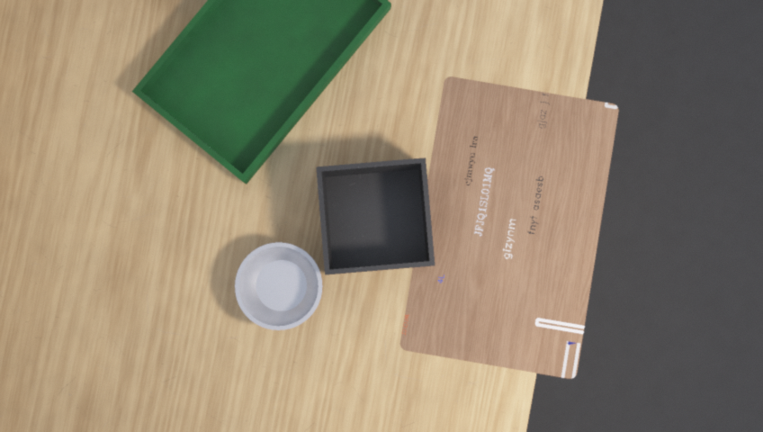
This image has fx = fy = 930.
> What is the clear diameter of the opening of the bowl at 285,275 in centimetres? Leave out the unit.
9.2
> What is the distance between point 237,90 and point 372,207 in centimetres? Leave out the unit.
21.5
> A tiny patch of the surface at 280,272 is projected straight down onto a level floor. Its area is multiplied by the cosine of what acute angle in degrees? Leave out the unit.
0
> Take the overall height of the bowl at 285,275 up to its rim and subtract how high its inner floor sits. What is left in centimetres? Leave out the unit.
2.9
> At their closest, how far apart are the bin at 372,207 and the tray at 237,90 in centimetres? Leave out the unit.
6.0
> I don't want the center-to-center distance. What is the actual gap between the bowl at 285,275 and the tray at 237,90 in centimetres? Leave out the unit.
7.8
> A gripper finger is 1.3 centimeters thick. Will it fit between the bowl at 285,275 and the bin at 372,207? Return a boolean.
False
